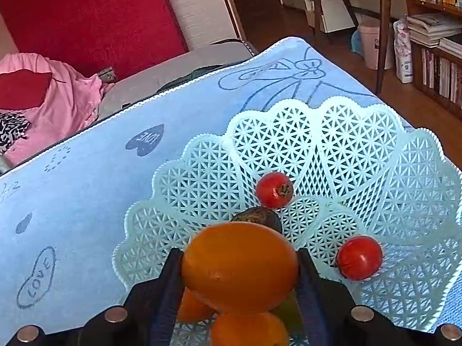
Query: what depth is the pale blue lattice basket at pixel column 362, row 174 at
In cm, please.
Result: 21.4 cm.
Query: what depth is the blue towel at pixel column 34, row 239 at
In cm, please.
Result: 32.1 cm.
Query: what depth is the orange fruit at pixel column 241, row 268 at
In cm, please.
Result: 9.9 cm.
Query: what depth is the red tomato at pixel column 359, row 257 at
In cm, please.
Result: 16.1 cm.
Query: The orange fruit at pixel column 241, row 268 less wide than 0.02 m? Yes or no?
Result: No.
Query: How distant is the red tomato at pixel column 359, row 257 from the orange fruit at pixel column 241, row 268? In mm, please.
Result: 94 mm.
